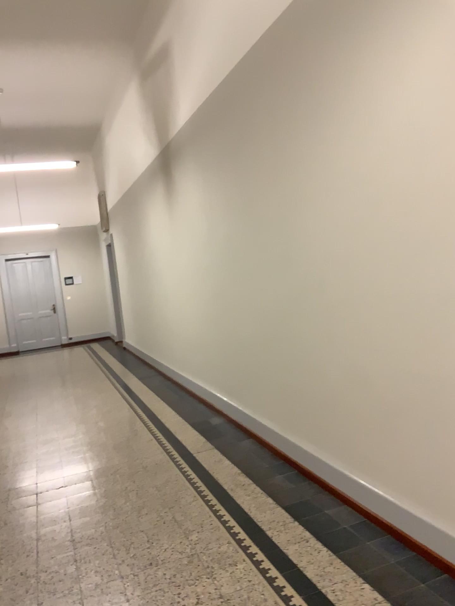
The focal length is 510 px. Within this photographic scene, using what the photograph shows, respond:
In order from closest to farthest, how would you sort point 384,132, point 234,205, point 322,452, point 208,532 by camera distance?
point 384,132
point 208,532
point 322,452
point 234,205

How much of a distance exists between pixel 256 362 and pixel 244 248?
37.2 inches

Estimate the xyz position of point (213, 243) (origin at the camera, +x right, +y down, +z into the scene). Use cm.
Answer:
(-13, -50, 485)

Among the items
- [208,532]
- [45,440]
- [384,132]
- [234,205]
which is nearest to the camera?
[384,132]

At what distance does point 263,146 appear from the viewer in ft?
11.8

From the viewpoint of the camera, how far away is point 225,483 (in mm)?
3477

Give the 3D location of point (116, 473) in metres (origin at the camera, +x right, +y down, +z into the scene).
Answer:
(-0.84, 1.35, 3.87)

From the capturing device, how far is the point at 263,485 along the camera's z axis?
3373 mm

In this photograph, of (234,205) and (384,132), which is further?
(234,205)

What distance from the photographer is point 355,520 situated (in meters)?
2.79

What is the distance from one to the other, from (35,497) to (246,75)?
3403 millimetres

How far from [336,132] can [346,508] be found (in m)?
2.13

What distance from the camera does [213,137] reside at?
450cm

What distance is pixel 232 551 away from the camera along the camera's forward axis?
8.63ft

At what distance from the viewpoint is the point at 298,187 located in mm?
3188

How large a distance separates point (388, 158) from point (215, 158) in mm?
2381

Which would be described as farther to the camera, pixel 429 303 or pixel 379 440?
pixel 379 440

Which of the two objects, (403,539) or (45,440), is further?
(45,440)

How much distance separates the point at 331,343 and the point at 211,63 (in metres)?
2.72

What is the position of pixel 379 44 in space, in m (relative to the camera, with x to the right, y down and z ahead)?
(0.71, -1.17, 2.35)

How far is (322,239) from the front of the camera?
9.85ft

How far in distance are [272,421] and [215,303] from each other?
55.7 inches

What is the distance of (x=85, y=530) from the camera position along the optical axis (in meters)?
3.04
